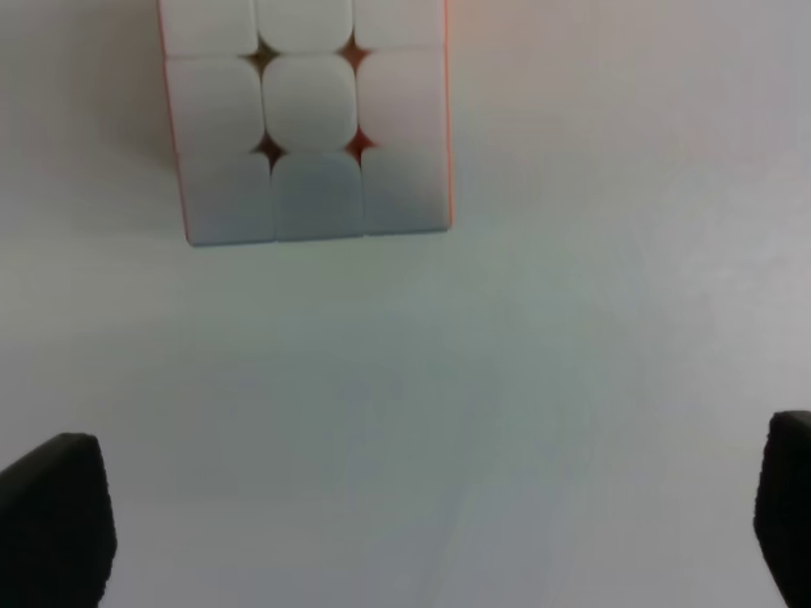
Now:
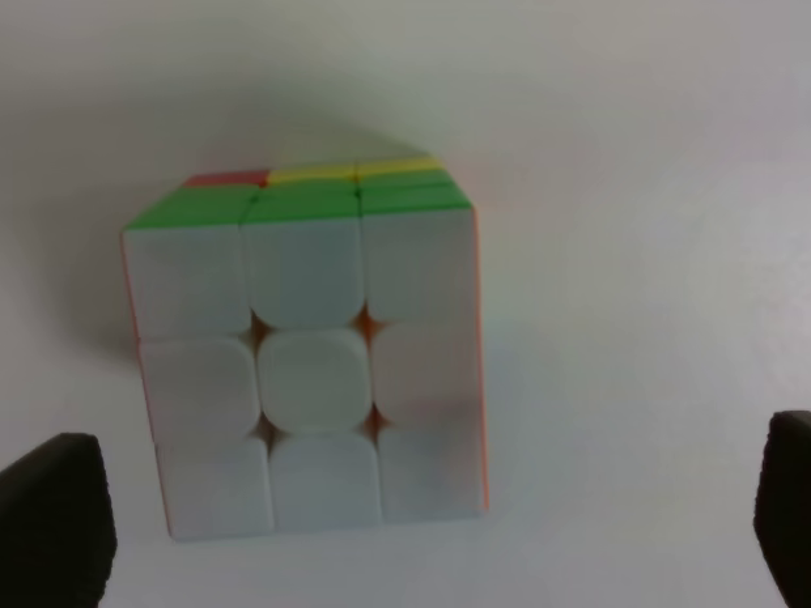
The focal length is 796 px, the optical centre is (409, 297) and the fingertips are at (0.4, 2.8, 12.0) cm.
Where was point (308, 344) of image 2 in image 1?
[305, 68]
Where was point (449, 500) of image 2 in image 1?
[419, 212]
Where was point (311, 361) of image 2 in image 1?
[307, 84]
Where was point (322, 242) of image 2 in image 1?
out of view
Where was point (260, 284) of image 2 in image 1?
[267, 7]
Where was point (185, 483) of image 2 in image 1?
[202, 191]
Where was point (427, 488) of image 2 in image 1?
[401, 202]
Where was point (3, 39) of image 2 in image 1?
out of view
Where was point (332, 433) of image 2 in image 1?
[323, 151]
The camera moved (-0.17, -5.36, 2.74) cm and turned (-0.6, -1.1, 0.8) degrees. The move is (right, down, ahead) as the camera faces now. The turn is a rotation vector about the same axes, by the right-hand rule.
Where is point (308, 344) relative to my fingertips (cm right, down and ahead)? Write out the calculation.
In image 1: (305, 68)
Lens distortion: small
Without the rotation = (305, 68) rotated by (0.6, 1.1, -0.8) degrees = (317, 61)
Shift in y = 61 - 344 = -283 px
Pixels from centre = 61 - 297 = -236 px
Depth = (focal length * move down - pixels from centre * move ahead) / shift = (796 * (-5.36) - (-236) * 2.74) / (-283) = (-4266.56 - (-646.64)) / (-283) = -3619.92 / (-283) = 12.8 cm
Right of the camera = (x - centre x) * depth / focal length = (308 - 409) * 12.8 / 796 = -1.6 cm
Down from the camera = (y - centre y) * depth / focal length = (344 - 297) * 12.8 / 796 = 0.8 cm
From the fingertips = (right, down, depth) - fingertips = (-1.6, 0.8, 12.8) - (0.4, 2.8, 12.0) = (-2.0, -2.0, 0.8) cm
Between the fingers? no
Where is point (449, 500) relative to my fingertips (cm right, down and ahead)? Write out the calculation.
In image 1: (419, 212)
Lens distortion: small
Without the rotation = (419, 212) rotated by (0.6, 1.1, -0.8) degrees = (433, 203)
Shift in y = 203 - 500 = -297 px
Pixels from centre = 203 - 297 = -94 px
Depth = (focal length * move down - pixels from centre * move ahead) / shift = (796 * (-5.36) - (-94) * 2.74) / (-297) = (-4266.56 - (-257.56)) / (-297) = -4009 / (-297) = 13.5 cm
Right of the camera = (x - centre x) * depth / focal length = (449 - 409) * 13.5 / 796 = 0.7 cm
Down from the camera = (y - centre y) * depth / focal length = (500 - 297) * 13.5 / 796 = 3.4 cm
From the fingertips = (right, down, depth) - fingertips = (0.7, 3.4, 13.5) - (0.4, 2.8, 12.0) = (0.3, 0.6, 1.5) cm
Between the fingers? maybe
